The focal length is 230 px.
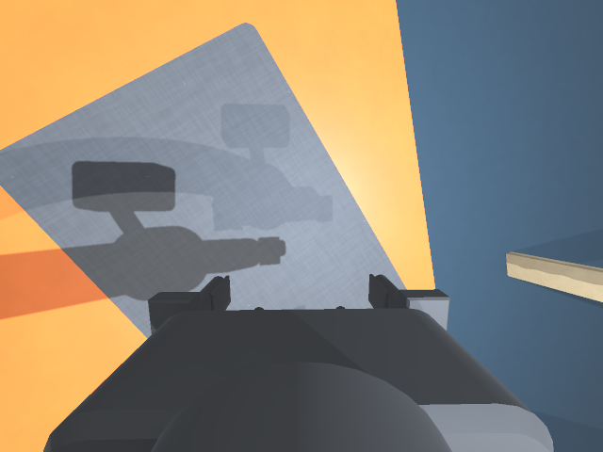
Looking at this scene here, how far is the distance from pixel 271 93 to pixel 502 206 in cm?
155.3

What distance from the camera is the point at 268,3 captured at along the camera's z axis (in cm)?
25.7

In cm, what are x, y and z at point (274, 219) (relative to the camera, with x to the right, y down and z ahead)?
(-3.3, -0.8, 28.2)

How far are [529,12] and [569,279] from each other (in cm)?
137.6

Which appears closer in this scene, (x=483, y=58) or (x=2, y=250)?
(x=2, y=250)

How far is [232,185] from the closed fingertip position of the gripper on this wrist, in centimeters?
16.7

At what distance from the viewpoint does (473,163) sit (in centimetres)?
121.4

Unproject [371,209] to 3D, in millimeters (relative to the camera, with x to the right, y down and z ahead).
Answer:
(96, -22, 313)

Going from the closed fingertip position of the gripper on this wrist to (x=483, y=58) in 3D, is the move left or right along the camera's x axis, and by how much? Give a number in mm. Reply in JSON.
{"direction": "right", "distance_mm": 926}

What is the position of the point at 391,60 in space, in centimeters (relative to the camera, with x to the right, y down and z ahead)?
(11.7, -21.5, 29.8)

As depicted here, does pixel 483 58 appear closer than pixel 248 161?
No

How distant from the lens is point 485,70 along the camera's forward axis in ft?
3.855

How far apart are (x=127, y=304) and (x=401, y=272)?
34.7 cm

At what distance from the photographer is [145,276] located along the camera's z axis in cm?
25.4

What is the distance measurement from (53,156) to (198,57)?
174mm

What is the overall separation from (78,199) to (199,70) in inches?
7.17

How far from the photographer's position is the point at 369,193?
0.310 m

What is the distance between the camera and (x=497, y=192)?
1.272 m

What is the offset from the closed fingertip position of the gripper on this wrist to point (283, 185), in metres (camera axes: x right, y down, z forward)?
(-0.021, -0.089, 0.133)

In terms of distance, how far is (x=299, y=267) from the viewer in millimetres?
296

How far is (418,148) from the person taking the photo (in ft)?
3.693

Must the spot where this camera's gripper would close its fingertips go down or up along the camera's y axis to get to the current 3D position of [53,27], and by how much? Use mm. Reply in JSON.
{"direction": "up", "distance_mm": 225}

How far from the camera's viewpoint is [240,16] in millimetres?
251

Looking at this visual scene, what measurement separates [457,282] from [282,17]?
1.447 metres

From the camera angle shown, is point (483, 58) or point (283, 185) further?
point (483, 58)
